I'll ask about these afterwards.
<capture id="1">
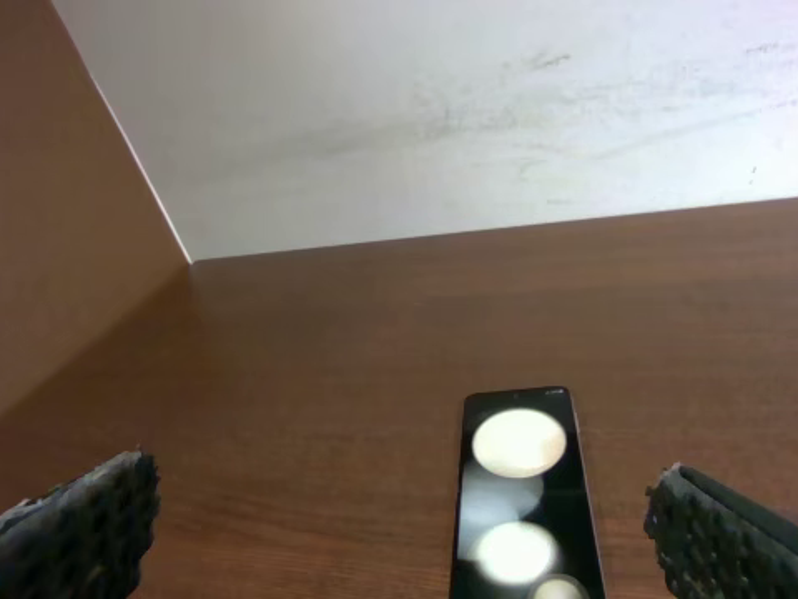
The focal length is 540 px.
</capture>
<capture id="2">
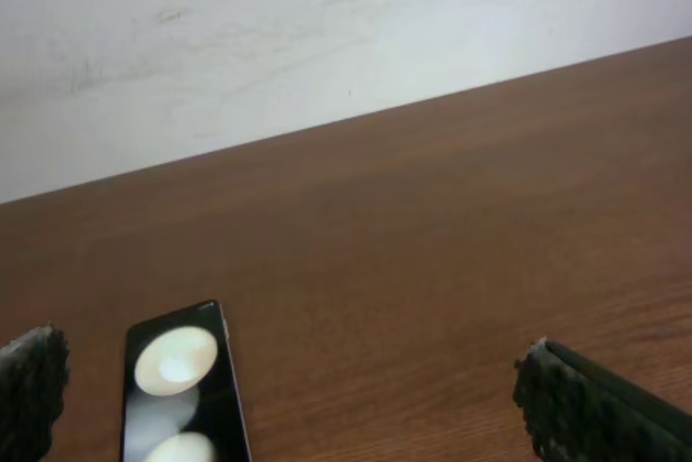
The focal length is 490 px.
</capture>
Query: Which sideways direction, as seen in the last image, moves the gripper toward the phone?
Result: Left.
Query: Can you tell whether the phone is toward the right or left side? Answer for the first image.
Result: Right.
